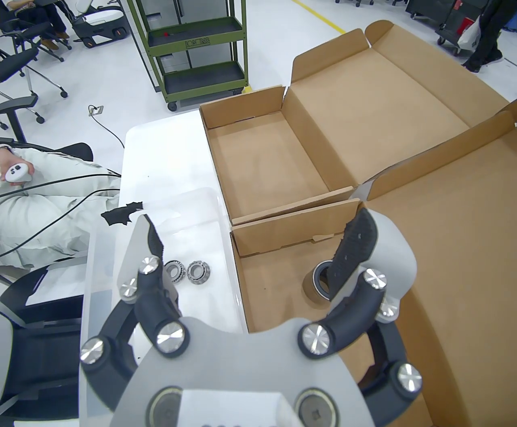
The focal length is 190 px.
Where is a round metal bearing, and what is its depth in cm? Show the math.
Location: (198, 271)
Opposite edges: (198, 260), (198, 284)
Size in the image = 284 - 260 = 24 px
True size ≈ 3.8 cm
Depth = focal length × true size / size in the image = 190 × 3.8 / 24 = 30.1 cm
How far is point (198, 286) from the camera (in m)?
0.317
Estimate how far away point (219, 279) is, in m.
0.320
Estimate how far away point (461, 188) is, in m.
0.212
